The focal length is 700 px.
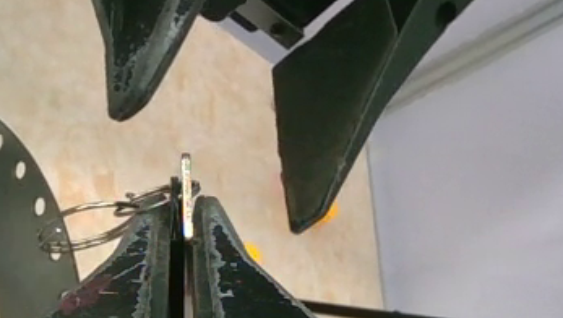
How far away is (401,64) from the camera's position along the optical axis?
0.684 ft

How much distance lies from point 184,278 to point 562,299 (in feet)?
2.727

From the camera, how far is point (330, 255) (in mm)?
924

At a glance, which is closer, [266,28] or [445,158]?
[266,28]

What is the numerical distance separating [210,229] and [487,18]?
978 mm

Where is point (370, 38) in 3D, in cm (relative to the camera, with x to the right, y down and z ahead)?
(2.6, -3.7, 21.4)

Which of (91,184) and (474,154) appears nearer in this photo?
(91,184)

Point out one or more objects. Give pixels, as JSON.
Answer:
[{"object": "key", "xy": [184, 189]}]

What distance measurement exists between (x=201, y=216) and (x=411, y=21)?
106 mm

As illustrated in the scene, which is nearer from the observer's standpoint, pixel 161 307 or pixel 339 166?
pixel 161 307

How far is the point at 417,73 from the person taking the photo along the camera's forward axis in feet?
3.667

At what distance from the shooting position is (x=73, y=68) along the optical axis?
705 millimetres

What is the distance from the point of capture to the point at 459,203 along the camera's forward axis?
100.2 centimetres

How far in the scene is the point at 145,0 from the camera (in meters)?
0.189

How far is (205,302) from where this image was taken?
0.093 metres

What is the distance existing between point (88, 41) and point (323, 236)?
1.298 feet

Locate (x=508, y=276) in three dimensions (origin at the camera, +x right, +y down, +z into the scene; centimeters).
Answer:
(27.9, 14.5, 91.5)

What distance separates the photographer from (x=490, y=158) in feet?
3.270
